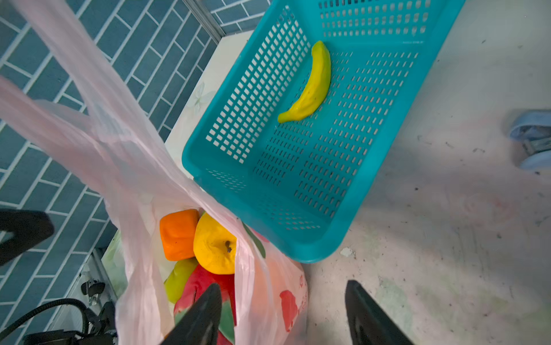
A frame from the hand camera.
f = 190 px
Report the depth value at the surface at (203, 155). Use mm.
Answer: 290 mm
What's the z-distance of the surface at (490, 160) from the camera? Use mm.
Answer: 201 mm
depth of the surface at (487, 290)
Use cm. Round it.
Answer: 17 cm
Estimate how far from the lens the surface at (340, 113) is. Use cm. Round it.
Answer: 30 cm
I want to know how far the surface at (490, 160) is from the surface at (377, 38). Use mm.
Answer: 226 mm
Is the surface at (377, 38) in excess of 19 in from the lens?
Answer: no
